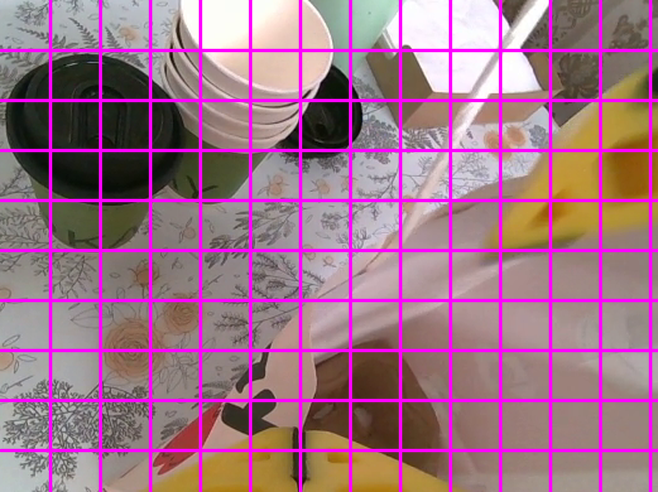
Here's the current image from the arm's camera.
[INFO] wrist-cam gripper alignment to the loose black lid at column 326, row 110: 1.2 inches right, 0.4 inches up
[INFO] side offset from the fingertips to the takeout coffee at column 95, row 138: 3.9 inches left
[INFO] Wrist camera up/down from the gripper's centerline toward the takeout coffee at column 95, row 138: up
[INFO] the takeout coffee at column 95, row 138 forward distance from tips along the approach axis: 7.2 inches
